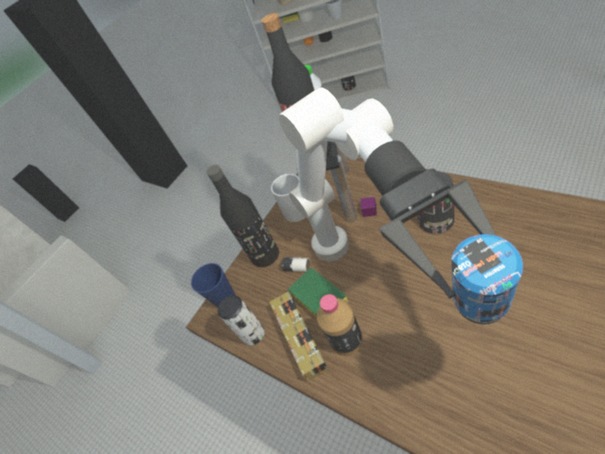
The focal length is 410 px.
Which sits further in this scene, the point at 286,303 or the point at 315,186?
the point at 286,303

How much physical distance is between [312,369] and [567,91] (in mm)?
2072

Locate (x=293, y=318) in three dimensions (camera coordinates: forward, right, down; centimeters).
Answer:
(85.7, -1.8, 19.2)

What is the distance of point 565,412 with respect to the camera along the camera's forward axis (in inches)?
25.87

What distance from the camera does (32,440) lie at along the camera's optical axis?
1.690 meters

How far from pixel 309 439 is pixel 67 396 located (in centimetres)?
111.0

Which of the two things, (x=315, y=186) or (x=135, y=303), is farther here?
(x=135, y=303)

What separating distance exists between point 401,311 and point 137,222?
194.4 cm

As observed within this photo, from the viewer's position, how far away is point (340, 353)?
81.2cm

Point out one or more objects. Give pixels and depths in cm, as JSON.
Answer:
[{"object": "bottle", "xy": [339, 325], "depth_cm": 72.8}, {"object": "cube", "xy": [368, 206], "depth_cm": 99.4}, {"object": "cup", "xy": [209, 281], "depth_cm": 96.8}]

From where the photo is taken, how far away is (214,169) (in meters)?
0.815

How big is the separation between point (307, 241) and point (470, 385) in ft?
1.582

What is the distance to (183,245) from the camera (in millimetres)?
2154

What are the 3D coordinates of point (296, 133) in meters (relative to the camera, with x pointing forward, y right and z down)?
(0.580, -0.009, -0.132)

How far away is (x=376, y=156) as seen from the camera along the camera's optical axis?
56.6 centimetres

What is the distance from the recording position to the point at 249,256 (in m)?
0.988

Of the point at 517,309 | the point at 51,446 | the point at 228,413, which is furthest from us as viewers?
the point at 51,446

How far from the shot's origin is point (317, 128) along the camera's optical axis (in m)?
0.574
